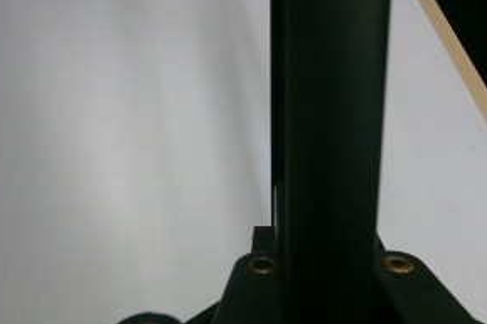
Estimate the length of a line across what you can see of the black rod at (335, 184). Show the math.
Real size ~ 1.3 cm
Edges: (284, 184), (377, 185)
Size in pixels = sqrt((377 - 284)**2 + (185 - 184)**2) = 93 px
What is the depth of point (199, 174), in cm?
21.7
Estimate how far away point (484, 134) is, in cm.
40.1
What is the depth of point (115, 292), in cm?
16.9
